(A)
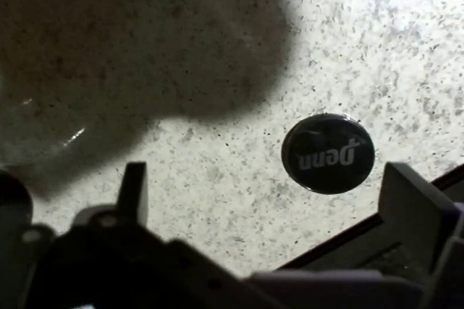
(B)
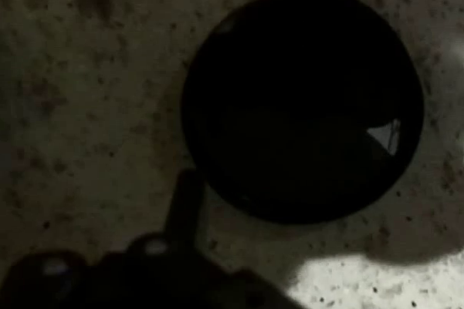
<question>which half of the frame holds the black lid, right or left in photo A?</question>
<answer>right</answer>
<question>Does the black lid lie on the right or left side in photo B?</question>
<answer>right</answer>
